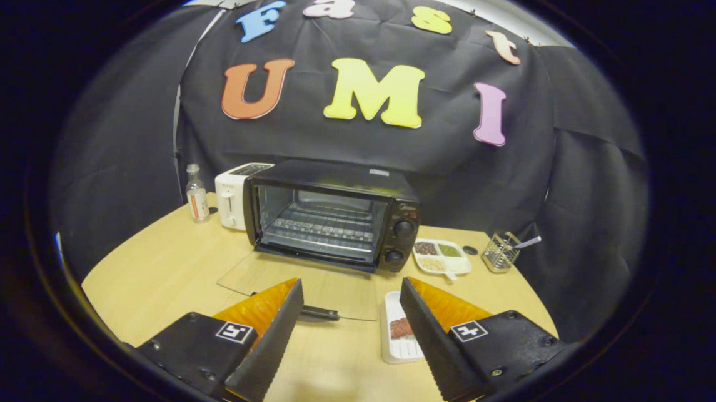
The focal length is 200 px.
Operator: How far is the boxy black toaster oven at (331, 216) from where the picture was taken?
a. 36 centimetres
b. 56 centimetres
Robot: b. 56 centimetres
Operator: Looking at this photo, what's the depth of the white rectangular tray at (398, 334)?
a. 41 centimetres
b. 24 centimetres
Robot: b. 24 centimetres
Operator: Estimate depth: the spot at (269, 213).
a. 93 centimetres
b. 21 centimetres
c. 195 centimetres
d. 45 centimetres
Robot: d. 45 centimetres
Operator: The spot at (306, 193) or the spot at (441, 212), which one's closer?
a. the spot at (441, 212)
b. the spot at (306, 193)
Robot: b. the spot at (306, 193)
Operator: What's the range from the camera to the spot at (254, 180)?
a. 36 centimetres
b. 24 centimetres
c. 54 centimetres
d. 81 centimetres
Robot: a. 36 centimetres
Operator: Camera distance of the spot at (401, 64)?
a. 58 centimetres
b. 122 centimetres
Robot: a. 58 centimetres
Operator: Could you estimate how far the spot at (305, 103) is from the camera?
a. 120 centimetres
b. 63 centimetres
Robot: b. 63 centimetres
